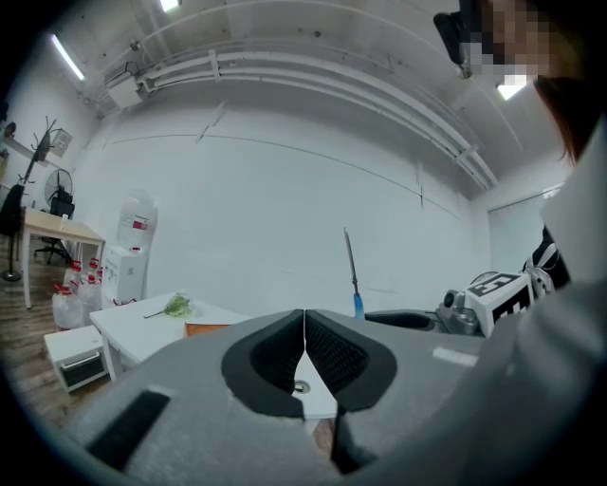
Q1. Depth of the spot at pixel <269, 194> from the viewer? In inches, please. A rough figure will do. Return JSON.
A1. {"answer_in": 44}

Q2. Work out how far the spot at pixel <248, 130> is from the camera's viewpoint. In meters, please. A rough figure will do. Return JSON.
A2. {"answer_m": 1.18}

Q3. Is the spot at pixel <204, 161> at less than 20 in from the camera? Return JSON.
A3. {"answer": false}

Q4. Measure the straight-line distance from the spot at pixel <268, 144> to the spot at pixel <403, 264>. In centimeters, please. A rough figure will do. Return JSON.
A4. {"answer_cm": 168}

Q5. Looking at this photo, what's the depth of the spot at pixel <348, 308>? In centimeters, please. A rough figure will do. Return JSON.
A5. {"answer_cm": 106}

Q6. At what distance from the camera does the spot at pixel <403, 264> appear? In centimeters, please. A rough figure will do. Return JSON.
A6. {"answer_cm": 117}

